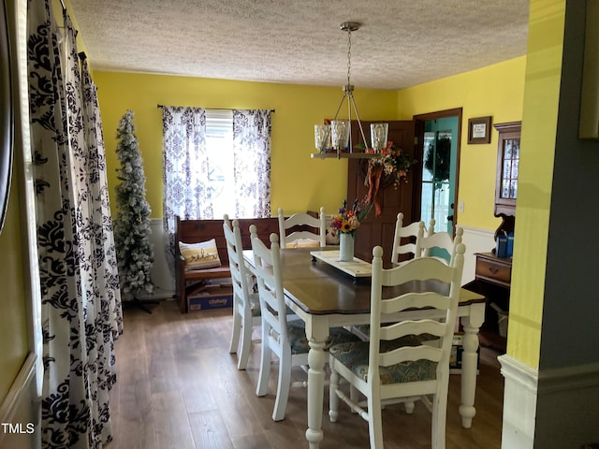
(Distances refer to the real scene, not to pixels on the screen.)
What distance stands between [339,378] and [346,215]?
1013 mm

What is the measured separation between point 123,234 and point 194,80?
6.07 feet

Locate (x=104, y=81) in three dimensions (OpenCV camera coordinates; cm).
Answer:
(-204, -149, 514)

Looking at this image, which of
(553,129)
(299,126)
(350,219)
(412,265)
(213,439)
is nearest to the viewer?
(553,129)

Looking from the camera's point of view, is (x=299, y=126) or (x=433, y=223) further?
(x=299, y=126)

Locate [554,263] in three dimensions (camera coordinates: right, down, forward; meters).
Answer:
(0.70, 0.11, 1.36)

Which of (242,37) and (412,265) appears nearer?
(412,265)

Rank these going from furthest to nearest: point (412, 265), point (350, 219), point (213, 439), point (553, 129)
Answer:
point (350, 219), point (213, 439), point (412, 265), point (553, 129)

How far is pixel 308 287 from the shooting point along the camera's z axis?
285 centimetres

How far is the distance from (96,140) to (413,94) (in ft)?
13.3

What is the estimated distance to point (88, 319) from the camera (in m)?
2.42

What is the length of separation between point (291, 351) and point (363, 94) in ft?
13.4

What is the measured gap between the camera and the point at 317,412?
253 centimetres

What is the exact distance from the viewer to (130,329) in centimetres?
450

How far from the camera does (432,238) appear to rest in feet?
11.3

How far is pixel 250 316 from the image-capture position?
3.51 m

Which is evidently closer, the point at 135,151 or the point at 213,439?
the point at 213,439

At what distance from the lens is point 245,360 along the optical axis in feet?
11.8

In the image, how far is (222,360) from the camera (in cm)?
377

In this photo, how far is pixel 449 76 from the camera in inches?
207

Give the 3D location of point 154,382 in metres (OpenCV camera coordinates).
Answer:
(-0.99, 1.09, 3.39)

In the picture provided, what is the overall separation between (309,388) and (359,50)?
2780mm

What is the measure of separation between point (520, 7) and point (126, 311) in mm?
4323
